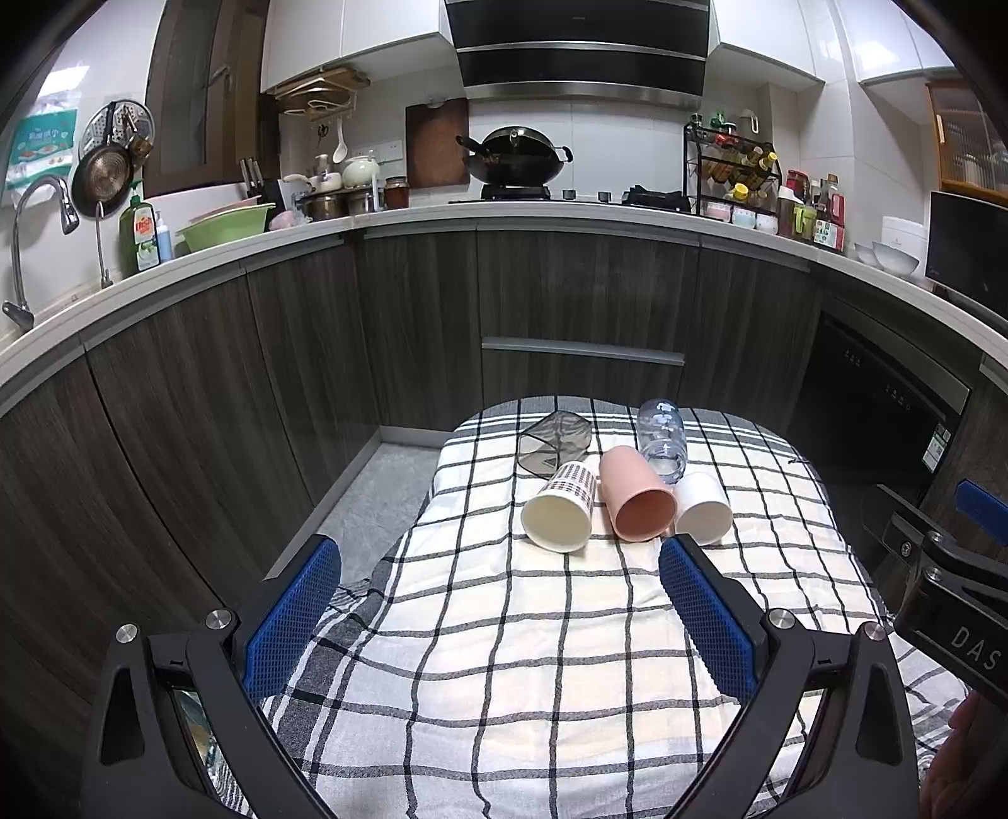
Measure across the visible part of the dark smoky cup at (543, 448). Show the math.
Physical size ≈ 11.3 cm
Edge pixels: (518, 463), (589, 422)
Size in the image = √((589 - 518)² + (463 - 422)²) = 82 px
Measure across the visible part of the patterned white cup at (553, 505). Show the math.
Physical size ≈ 6.8 cm
Edge pixels: (526, 502), (593, 510)
Size in the image = √((593 - 526)² + (510 - 502)²) = 67 px
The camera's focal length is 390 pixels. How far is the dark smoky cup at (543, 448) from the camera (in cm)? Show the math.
Distance from the camera = focal length · physical size / size in the image = 390 · 11.3 / 82 = 53.7 cm
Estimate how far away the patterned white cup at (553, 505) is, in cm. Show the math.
Distance from the camera = focal length · physical size / size in the image = 390 · 6.8 / 67 = 39.6 cm
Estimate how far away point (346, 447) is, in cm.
116.3
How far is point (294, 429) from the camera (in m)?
0.894
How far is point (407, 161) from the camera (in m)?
1.324
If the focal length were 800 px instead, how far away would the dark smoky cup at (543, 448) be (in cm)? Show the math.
Distance from the camera = focal length · physical size / size in the image = 800 · 11.3 / 82 = 110.2 cm
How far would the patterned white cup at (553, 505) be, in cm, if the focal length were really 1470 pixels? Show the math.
Distance from the camera = focal length · physical size / size in the image = 1470 · 6.8 / 67 = 149.2 cm
